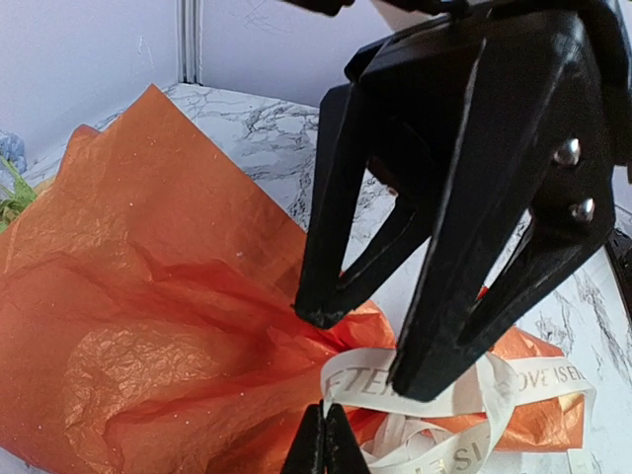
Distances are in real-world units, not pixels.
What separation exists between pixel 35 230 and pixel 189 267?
102mm

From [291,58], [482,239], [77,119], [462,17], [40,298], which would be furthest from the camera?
[291,58]

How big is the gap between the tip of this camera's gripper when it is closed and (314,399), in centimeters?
4.0

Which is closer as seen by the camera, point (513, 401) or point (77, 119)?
point (513, 401)

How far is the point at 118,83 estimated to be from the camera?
418 millimetres

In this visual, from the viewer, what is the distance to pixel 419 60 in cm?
7.8

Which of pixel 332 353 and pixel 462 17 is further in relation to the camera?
pixel 332 353

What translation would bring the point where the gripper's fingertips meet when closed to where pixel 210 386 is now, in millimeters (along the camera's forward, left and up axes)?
(53, 55, -16)

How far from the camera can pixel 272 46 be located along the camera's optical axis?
1.630 ft

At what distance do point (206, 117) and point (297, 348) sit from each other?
0.360m

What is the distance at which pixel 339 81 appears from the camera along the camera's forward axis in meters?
0.502

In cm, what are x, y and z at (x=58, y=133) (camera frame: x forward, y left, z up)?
(34.7, 36.7, 15.3)

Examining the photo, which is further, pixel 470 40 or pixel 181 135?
pixel 181 135

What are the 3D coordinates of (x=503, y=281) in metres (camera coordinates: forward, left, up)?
(0.076, -0.046, -0.010)

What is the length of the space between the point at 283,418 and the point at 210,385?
0.046m

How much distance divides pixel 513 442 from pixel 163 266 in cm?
20.8

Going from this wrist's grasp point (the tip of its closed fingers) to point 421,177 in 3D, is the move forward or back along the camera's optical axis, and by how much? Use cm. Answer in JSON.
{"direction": "forward", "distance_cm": 2.6}

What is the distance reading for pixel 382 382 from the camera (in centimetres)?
9.6

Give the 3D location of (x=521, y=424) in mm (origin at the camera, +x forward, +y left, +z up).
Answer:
(133, -102, -92)

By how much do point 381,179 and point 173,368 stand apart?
5.10 inches

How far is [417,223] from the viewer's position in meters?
0.123

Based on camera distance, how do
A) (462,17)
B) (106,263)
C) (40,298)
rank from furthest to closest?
(106,263), (40,298), (462,17)

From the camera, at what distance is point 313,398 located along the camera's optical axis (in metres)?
0.131

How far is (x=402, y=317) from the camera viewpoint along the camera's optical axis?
22.4cm

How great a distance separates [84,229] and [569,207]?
22.2 cm

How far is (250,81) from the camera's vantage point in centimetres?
55.1

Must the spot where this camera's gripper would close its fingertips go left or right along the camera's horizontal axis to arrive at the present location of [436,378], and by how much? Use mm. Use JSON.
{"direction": "right", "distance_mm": 24}
